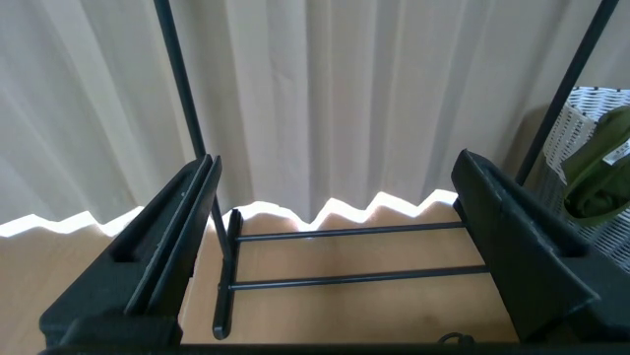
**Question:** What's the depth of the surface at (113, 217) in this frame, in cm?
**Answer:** 93.3 cm.

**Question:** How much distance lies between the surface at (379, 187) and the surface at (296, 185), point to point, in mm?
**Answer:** 236 mm.

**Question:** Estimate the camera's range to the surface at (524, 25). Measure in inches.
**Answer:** 25.3 in.

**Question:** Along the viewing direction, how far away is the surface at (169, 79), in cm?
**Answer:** 68.1 cm.

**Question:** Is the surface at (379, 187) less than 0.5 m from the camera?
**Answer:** No.

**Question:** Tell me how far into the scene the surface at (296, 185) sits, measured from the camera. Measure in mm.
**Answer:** 903 mm.

